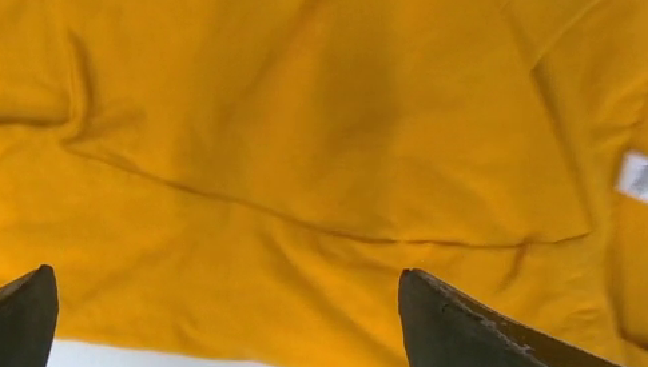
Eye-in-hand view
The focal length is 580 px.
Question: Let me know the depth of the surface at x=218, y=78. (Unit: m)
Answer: ~0.220 metres.

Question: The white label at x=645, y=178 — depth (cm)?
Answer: ~22.4 centimetres.

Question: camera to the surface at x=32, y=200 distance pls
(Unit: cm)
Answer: ~23.3 centimetres.

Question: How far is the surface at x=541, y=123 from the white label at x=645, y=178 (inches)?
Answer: ~1.6 inches.

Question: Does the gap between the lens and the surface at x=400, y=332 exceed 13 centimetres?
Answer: Yes.

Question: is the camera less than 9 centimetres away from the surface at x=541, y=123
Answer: No.

